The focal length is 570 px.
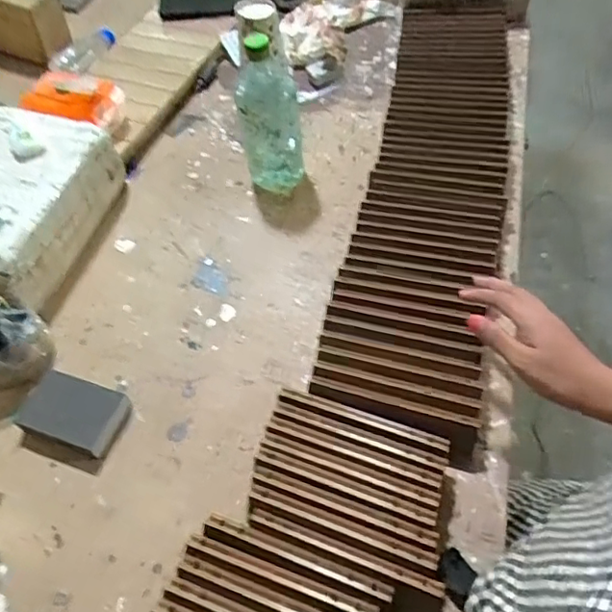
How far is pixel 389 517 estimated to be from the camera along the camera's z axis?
1.640 ft

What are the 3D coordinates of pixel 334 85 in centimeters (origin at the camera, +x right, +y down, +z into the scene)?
(5.0, -39.0, 101.1)

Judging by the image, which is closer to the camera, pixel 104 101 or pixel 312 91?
pixel 104 101

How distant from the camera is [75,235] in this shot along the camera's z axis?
2.553 feet

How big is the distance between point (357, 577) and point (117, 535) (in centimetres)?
23.9

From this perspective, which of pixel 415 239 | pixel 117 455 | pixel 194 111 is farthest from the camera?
pixel 194 111

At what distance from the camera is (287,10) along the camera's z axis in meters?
1.271

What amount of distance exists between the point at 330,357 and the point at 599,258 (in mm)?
1496

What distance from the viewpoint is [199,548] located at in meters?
0.505

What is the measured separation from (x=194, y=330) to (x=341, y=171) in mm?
349

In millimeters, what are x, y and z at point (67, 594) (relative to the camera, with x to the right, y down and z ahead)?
(-219, 265, 526)

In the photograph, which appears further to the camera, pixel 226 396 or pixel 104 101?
pixel 104 101

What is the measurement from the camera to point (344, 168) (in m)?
0.884

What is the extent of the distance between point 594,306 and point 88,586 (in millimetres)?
1652

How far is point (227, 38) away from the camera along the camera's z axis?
3.745 feet

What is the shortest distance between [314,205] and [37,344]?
41.1 cm

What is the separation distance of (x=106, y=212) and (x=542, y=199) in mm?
1673

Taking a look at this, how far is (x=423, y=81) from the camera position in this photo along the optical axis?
3.476ft

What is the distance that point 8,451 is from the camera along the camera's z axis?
0.615 m

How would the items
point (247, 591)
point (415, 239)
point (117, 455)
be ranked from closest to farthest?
point (247, 591)
point (117, 455)
point (415, 239)

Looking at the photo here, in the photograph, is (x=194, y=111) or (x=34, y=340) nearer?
(x=34, y=340)

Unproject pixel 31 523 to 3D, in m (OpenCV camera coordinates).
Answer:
(-0.272, 0.216, 0.568)

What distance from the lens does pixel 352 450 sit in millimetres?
541
